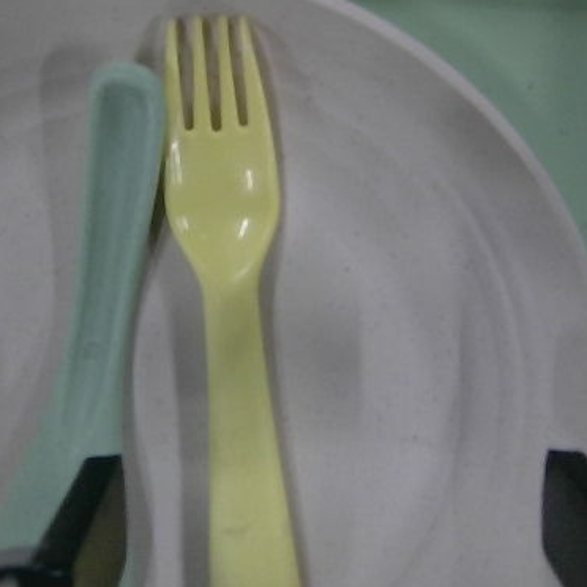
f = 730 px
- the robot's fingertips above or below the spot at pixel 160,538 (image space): above
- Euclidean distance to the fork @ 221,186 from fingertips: 7 cm
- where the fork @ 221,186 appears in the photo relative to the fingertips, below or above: above
